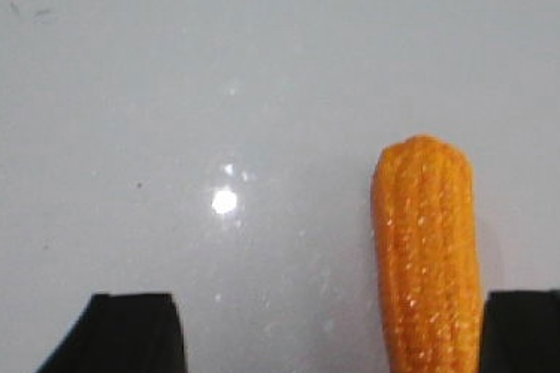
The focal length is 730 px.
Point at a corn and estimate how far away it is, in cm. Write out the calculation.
Pixel: (423, 200)
Edges: (381, 300), (479, 292)
Apparent size = sqrt((479 - 381)^2 + (300 - 292)^2) = 98 px
Real size: about 3.9 cm
Depth = focal length * real size / apparent size = 730 * 3.9 / 98 = 29.1 cm
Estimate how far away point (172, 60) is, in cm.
43.3
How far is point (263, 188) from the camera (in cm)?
37.6
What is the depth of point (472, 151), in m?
0.375
